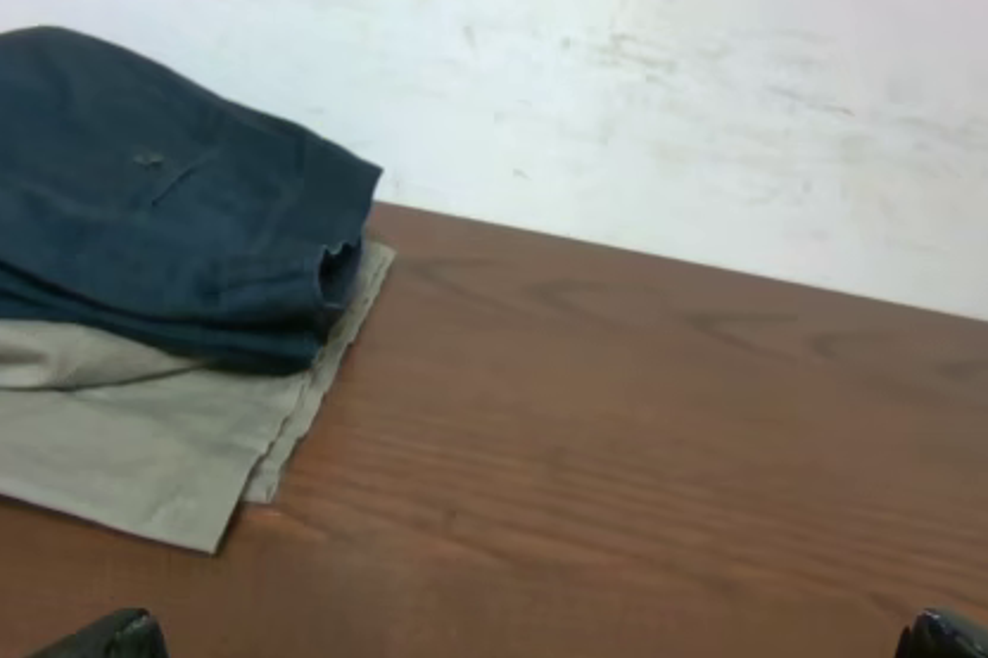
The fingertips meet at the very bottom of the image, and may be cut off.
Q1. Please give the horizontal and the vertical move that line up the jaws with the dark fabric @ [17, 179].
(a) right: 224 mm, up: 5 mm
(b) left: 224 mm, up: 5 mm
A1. b

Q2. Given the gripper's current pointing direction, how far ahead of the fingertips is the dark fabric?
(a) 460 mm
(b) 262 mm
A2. b

